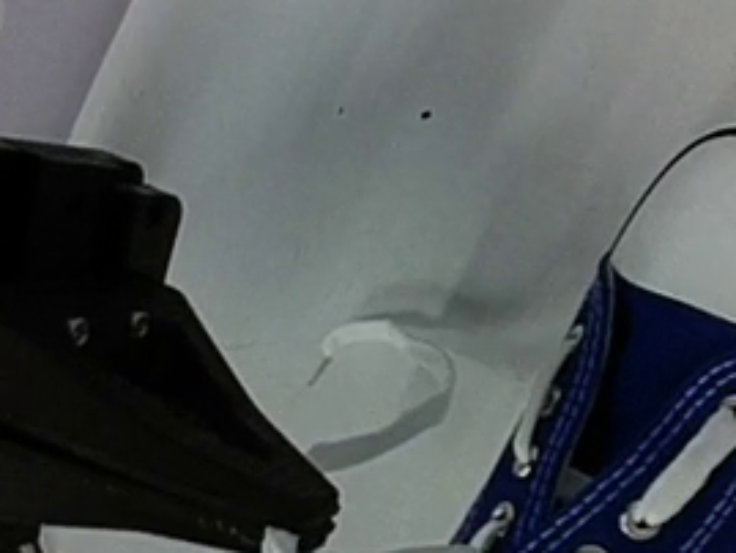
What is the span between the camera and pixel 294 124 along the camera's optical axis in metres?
0.46

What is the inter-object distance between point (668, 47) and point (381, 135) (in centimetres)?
14.2

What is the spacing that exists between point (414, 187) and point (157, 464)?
0.22 meters

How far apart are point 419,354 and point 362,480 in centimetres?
5.4

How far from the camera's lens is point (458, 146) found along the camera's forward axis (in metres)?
0.36

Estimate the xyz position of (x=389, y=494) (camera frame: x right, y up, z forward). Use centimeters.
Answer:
(0.7, -8.0, 34.1)

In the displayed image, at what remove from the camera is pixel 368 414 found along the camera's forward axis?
362 millimetres

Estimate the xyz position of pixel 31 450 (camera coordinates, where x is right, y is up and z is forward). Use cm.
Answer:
(-6.8, -3.5, 18.1)

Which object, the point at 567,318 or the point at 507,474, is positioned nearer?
the point at 507,474

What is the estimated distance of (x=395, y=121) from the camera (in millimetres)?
397

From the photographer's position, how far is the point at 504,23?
36.0 centimetres

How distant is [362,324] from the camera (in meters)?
0.38

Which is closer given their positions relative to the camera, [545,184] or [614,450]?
[614,450]

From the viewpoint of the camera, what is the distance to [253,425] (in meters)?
0.20

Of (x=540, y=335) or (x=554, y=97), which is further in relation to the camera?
(x=554, y=97)

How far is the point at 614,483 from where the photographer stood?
8.21 inches

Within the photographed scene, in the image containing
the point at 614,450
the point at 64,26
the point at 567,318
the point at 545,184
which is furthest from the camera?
the point at 64,26

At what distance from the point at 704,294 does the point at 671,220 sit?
2.4 cm

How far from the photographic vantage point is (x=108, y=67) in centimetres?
69.1

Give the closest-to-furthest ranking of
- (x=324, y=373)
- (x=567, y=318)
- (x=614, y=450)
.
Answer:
(x=614, y=450) → (x=567, y=318) → (x=324, y=373)

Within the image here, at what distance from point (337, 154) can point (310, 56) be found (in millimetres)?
72

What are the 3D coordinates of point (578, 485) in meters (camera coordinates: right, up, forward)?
(0.051, -0.051, 0.223)

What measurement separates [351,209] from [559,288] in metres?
0.12
